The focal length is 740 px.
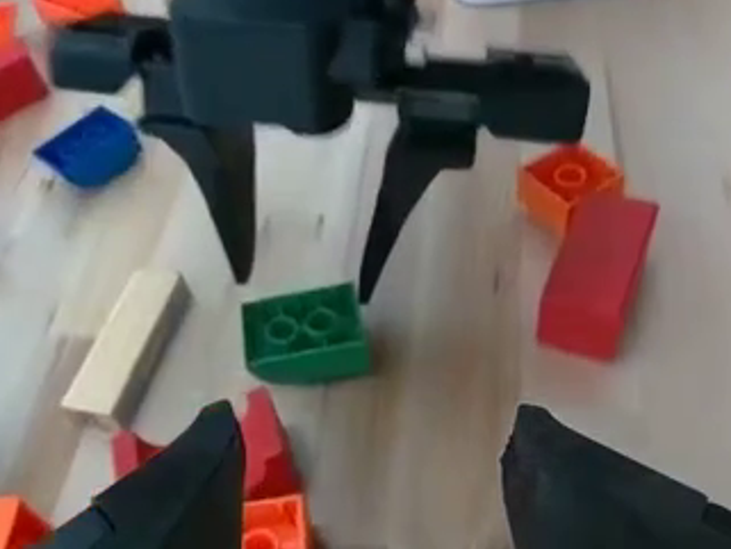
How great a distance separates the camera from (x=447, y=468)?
267 millimetres

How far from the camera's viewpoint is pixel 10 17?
495 millimetres

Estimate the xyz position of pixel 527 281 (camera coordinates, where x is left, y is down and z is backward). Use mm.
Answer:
(-68, 3, -320)

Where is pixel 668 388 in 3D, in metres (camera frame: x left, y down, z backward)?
(-0.111, 0.042, -0.279)

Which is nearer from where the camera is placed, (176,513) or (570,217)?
(176,513)

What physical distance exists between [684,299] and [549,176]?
2.97 inches

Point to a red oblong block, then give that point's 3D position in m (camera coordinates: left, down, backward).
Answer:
(597, 272), at (-0.085, 0.000, -0.281)

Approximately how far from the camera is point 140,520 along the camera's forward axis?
0.221ft

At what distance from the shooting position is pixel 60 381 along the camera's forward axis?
31.2cm

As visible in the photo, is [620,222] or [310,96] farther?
[620,222]

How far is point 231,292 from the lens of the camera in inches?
13.21

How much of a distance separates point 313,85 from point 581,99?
0.088 meters

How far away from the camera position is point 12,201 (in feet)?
1.306

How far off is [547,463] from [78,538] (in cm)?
5.4

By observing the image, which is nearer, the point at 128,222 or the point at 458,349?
the point at 458,349

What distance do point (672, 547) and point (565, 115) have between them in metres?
0.184

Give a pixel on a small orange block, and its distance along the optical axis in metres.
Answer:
(570,183), 0.325 metres

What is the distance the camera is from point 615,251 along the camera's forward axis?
286 millimetres

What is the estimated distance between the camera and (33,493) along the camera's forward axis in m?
0.277
